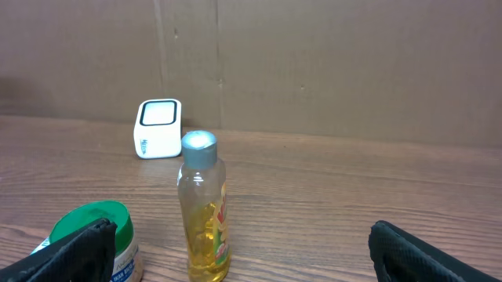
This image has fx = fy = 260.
Operator: Scanning the photo from left to right, which object comes up first: the green-lidded jar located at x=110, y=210 or the yellow bottle located at x=201, y=176?
Robot: the green-lidded jar
Operator: From the camera's viewpoint, would 'go left of the yellow bottle located at x=201, y=176' be a good hint for finding the green-lidded jar?
Robot: yes
